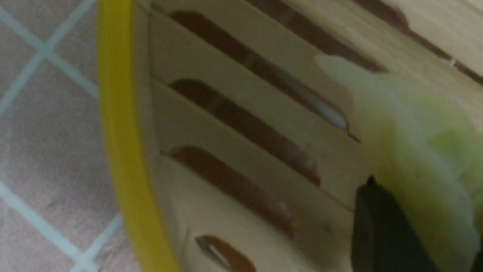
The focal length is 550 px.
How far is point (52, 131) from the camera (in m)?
0.16
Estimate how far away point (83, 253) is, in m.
0.16
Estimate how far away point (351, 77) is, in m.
0.13
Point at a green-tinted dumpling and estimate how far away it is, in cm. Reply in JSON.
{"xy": [423, 149], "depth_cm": 11.2}
